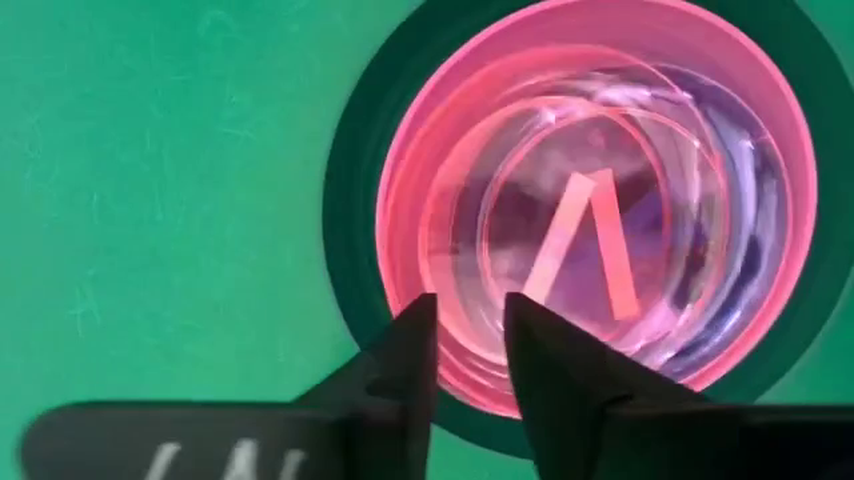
approach-axis distance from the fingertips to the large dark plate at pixel column 350, row 200: 114 millimeters
sensor-to-hot pink plate at pixel column 406, row 200 distance: 209 millimeters
lateral correction for the large dark plate at pixel column 350, row 200: Left
the hot pink plate at pixel column 406, row 200 sideways correction: 22 millimeters to the left
